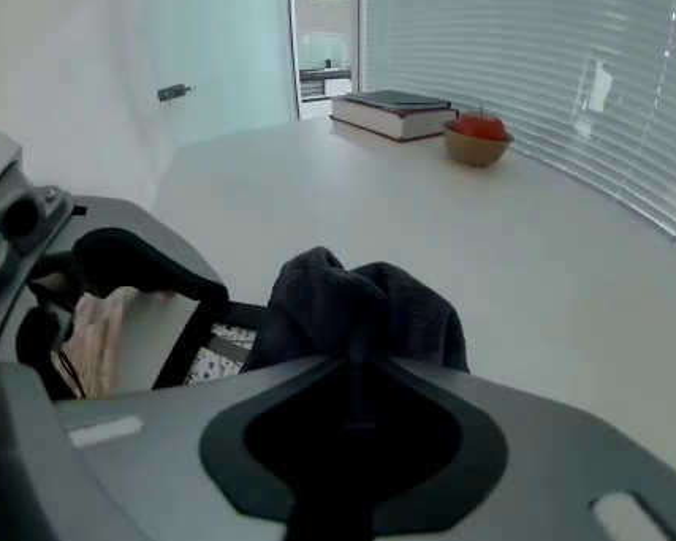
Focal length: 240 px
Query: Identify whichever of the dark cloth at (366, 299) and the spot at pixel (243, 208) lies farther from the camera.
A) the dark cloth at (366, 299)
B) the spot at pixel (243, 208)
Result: B)
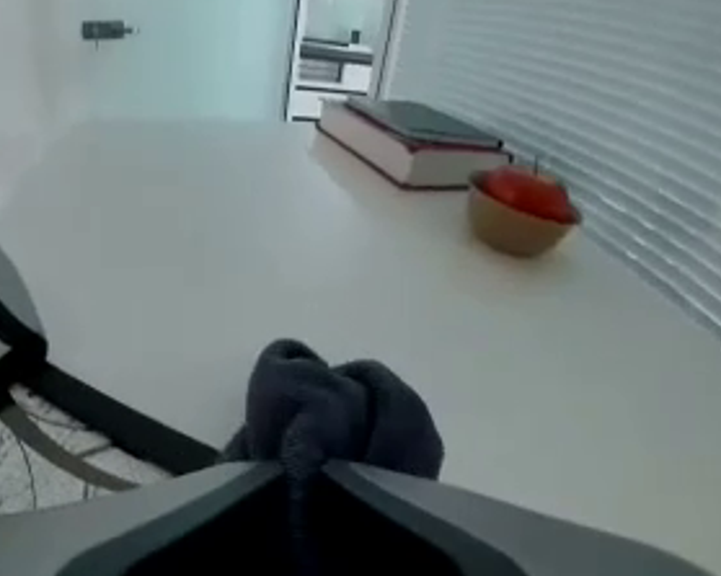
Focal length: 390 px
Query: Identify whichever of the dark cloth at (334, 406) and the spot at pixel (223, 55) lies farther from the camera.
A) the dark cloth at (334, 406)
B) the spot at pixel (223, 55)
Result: B)
